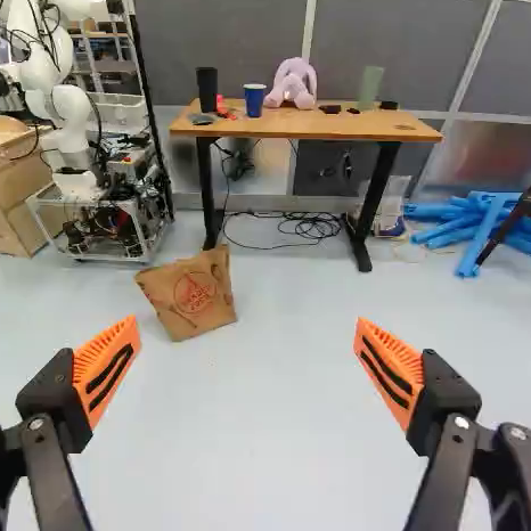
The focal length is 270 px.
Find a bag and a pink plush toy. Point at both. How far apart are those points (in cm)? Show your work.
Bag: at (188, 292), depth ≈ 108.6 cm
Pink plush toy: at (295, 80), depth ≈ 122.5 cm
Gap across the image ≈ 105.0 cm
Depth gap = 122.5 − 108.6 = 13.9 cm
Distance = √(gap across the image² + depth gap²) = √(105.0² + 13.9²) = 105.9 cm
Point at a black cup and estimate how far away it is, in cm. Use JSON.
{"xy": [206, 75], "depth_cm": 111.1}
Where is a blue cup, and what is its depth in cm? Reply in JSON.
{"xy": [254, 91], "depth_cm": 108.9}
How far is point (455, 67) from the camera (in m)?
1.343
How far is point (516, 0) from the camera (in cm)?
114.1
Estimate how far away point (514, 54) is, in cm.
128.6
